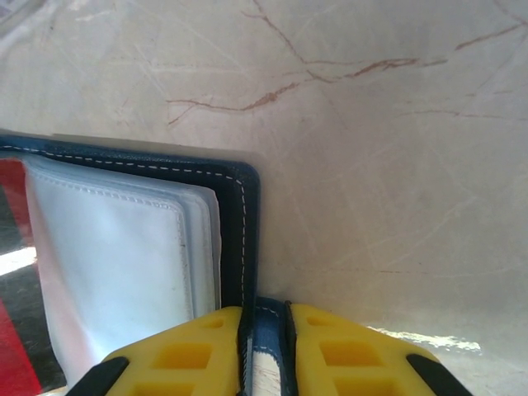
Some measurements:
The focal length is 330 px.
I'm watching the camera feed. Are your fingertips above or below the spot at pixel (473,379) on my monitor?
Above.

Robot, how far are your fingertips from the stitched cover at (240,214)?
About 3.4 cm.

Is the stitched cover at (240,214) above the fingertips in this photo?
Yes.

